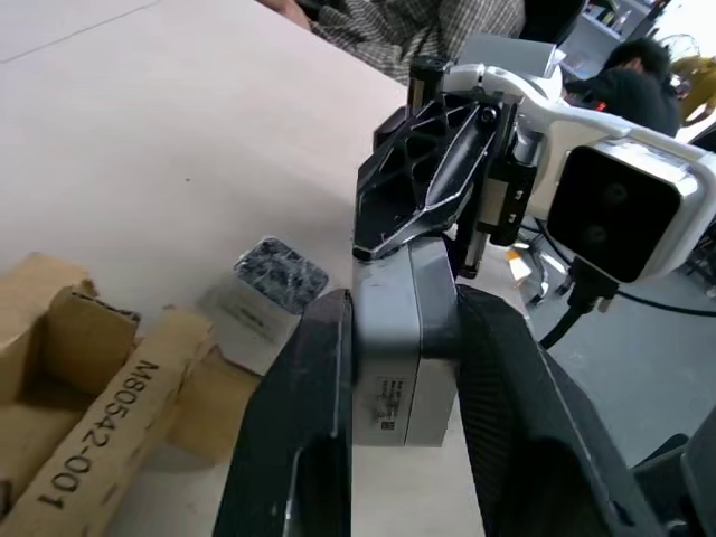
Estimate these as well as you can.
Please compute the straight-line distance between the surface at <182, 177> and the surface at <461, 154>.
My estimate is 19.4 cm.
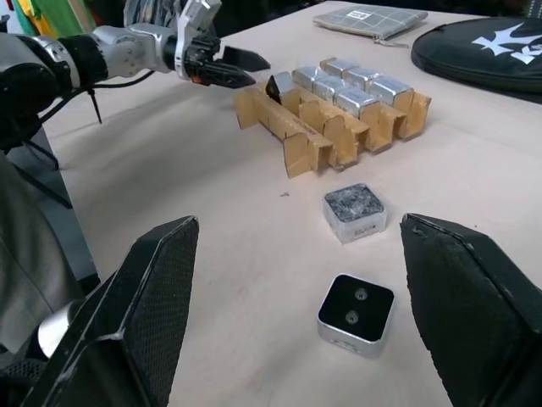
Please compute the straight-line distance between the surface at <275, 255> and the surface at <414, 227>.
My estimate is 18.9 cm.
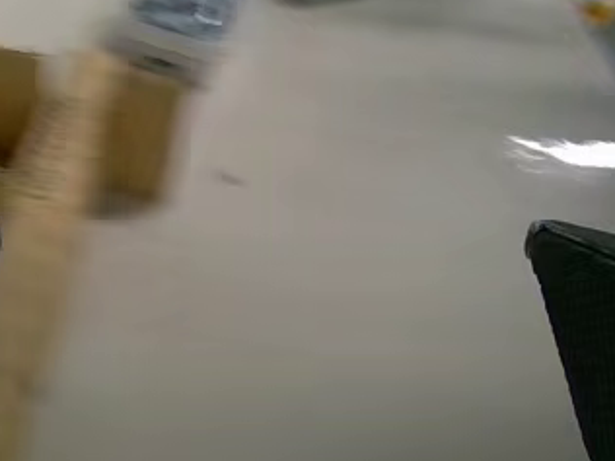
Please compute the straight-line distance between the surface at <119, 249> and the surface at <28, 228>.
My estimate is 4.9 cm.
